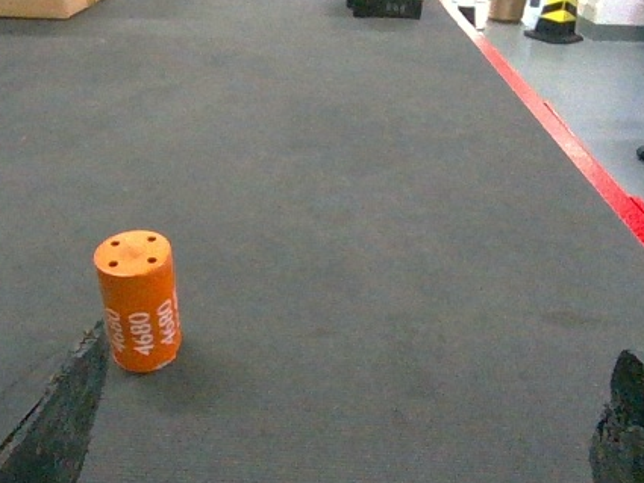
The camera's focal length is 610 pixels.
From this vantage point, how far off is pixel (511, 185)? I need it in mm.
641 millimeters.
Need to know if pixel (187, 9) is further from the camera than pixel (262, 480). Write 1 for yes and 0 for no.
1
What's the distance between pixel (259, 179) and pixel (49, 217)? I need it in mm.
205 millimeters.
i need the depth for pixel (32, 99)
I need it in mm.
770 millimeters.
